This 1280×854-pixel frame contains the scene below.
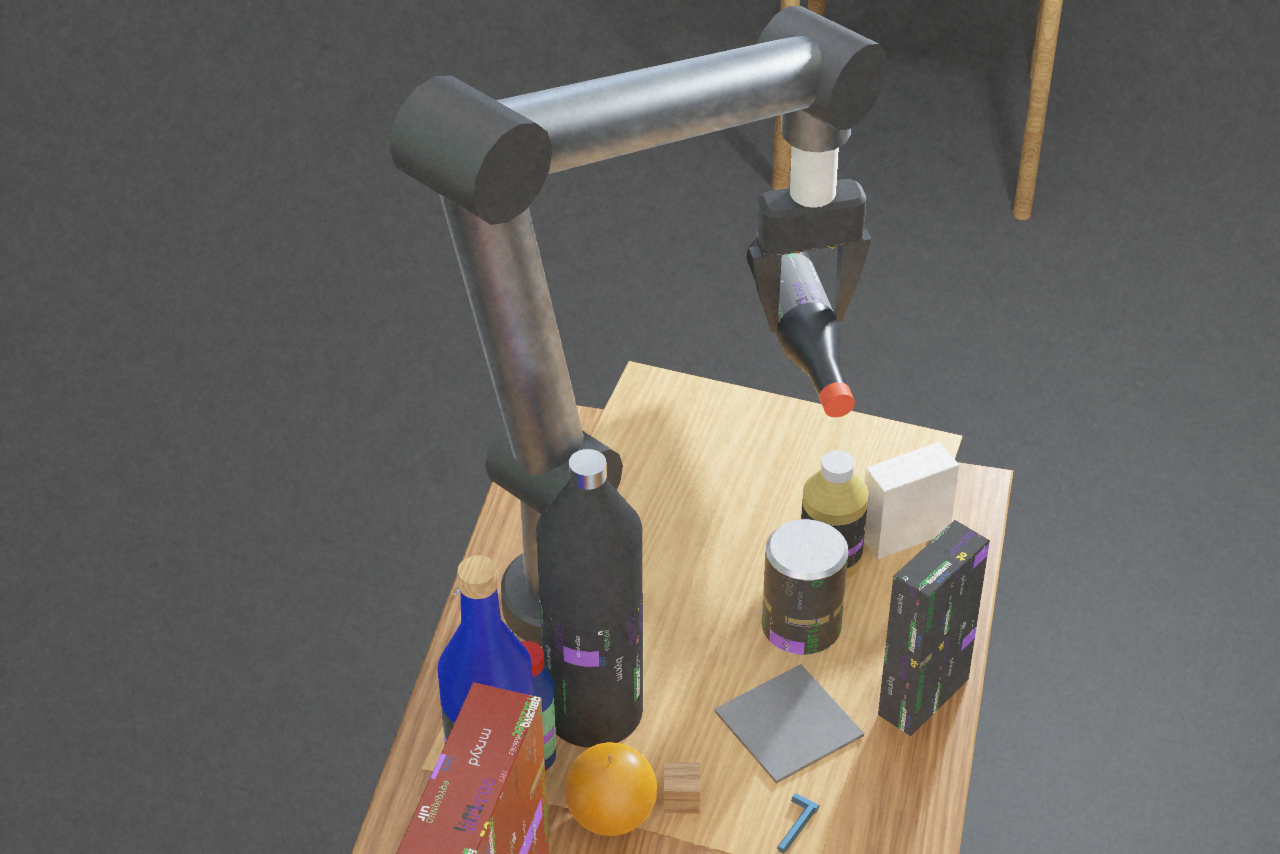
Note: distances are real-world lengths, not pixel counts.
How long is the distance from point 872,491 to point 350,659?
0.98 meters

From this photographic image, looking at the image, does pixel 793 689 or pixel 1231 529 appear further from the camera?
pixel 1231 529

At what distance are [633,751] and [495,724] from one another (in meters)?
0.26

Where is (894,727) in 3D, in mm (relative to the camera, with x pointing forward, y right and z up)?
(2004, 227, -268)

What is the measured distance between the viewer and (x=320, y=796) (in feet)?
8.87

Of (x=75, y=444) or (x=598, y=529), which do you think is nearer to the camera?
(x=598, y=529)

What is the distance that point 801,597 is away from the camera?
2004 millimetres

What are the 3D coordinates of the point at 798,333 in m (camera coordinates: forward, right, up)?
(2.170, 0.153, 0.090)

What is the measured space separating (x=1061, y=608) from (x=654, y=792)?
3.791 feet

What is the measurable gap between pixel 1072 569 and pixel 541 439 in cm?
126.8

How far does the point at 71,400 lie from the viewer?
3209mm

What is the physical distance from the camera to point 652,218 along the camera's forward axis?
350.7 centimetres

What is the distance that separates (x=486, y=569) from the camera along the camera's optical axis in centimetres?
173.2

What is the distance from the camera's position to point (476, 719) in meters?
1.67

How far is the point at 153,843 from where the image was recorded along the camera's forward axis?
2654 millimetres

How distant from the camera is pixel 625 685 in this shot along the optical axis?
194.4 cm

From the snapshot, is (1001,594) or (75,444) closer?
(1001,594)

